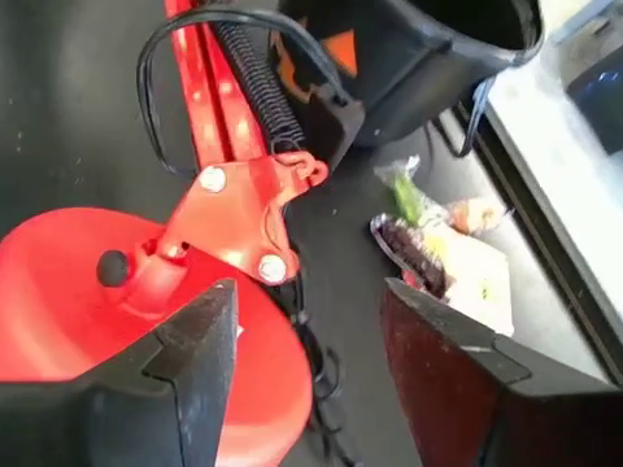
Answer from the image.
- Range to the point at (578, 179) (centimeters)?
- roughly 229.7 cm
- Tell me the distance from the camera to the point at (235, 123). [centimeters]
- roughly 16.1 cm
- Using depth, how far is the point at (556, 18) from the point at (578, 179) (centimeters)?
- roughly 135.1 cm
